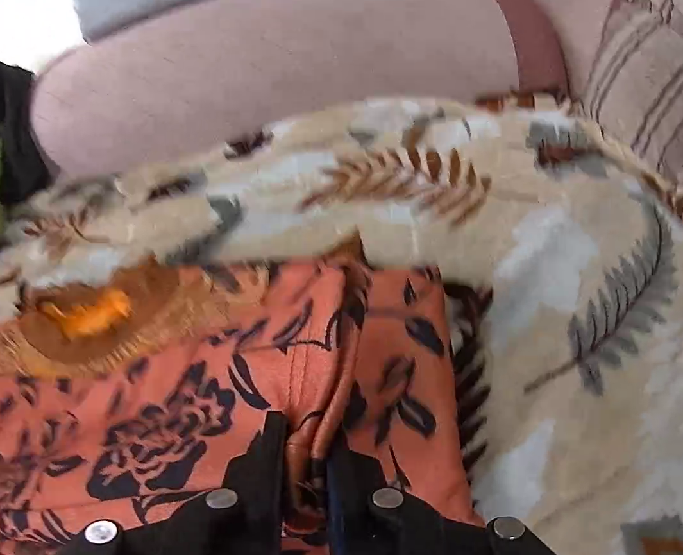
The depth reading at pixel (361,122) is three hundred ninety-three millimetres.
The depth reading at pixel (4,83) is three hundred fifty-six millimetres.
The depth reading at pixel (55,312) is two hundred sixty-six millimetres.
